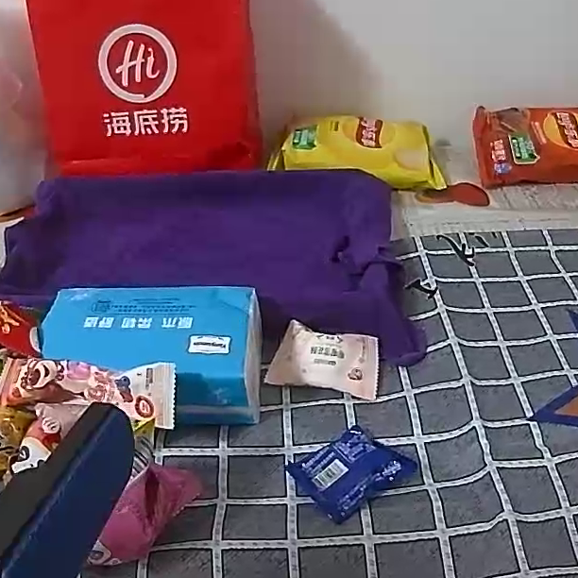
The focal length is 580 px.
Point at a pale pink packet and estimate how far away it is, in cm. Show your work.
Position in the image: (324, 356)
Endpoints: (276, 352), (379, 370)
Span in pixels = sqrt((379 - 276)**2 + (370 - 352)**2) = 105 px
True span ~ 7.6 cm
Depth = focal length * true span / span in pixels = 580 * 7.6 / 105 = 42.0 cm
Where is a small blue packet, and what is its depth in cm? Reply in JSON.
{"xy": [349, 471], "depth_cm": 33.3}
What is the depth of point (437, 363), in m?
0.422
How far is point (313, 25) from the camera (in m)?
0.647
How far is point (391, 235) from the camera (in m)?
0.558
